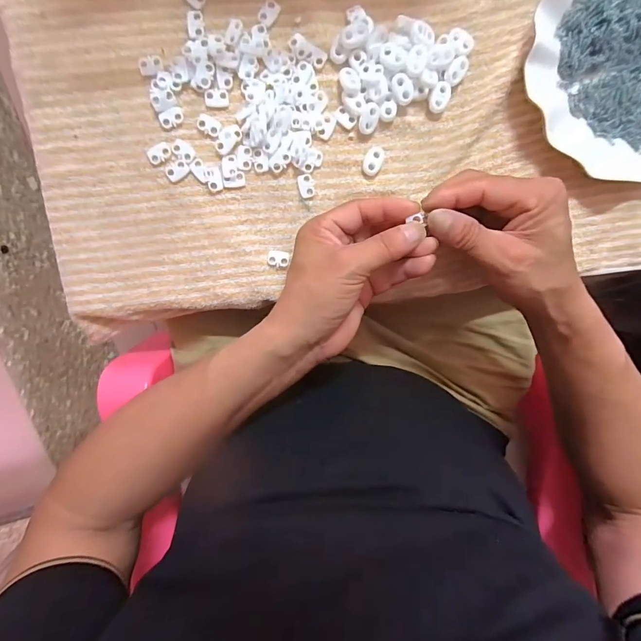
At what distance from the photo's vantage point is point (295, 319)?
9.75 inches

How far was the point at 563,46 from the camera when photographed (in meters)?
0.284

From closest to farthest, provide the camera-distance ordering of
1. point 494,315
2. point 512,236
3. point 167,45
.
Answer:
point 512,236, point 167,45, point 494,315

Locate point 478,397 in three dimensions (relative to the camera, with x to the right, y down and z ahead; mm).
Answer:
(169, 82, 387)

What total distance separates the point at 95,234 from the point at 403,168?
26.6 centimetres

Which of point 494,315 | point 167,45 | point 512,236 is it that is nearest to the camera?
point 512,236

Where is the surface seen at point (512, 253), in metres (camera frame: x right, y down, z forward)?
(0.127, -0.044, 0.239)

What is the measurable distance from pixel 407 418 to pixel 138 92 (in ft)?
1.289

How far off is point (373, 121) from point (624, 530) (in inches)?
15.54

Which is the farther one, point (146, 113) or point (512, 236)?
point (146, 113)

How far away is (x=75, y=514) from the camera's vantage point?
0.264 m

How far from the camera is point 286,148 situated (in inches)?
11.56

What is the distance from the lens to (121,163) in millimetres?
293

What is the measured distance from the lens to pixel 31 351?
80.3cm

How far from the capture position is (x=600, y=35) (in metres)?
0.281

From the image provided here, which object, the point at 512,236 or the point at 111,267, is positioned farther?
the point at 111,267

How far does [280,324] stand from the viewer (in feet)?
0.823

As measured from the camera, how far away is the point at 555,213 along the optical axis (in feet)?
0.766

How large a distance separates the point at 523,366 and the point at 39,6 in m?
0.512

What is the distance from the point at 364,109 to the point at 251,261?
0.498 ft

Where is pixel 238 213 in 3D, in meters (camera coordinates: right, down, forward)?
(-0.070, -0.090, 0.306)

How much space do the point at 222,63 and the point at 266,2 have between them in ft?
0.183

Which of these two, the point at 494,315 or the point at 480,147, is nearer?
the point at 480,147
